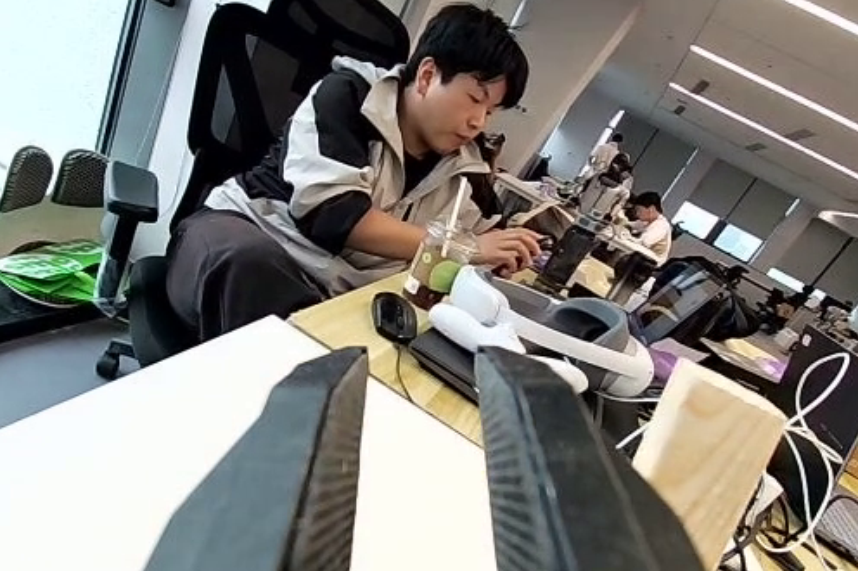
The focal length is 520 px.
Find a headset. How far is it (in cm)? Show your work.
Position in the image: (616, 367)
Endpoints: (451, 299), (653, 361)
Apparent size = sqrt((653 - 451)^2 + (361 - 299)^2) = 211 px
True size: about 29.8 cm
Depth = focal length * true size / apparent size = 520 * 29.8 / 211 = 73.4 cm
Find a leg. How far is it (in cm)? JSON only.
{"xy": [230, 275], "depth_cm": 79.1}
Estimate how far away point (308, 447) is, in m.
0.065
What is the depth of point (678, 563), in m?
0.056
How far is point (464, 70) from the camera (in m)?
0.985
